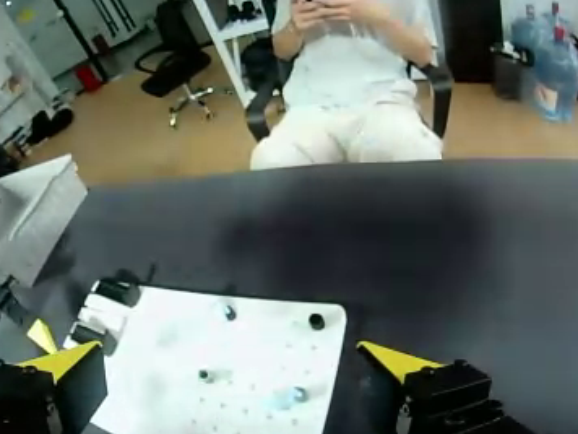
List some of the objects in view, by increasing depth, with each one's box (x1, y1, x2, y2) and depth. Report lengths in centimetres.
white metal shelf: [219, 15, 270, 41], 165.3 cm
black office chair: [135, 2, 232, 128], 213.5 cm

